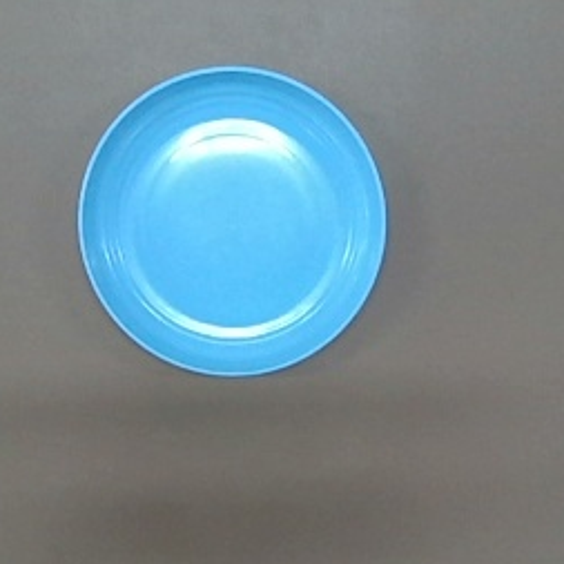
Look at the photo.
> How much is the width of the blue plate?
I'd put it at 19.7 centimeters.
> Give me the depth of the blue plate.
Depth: 56.9 centimeters.
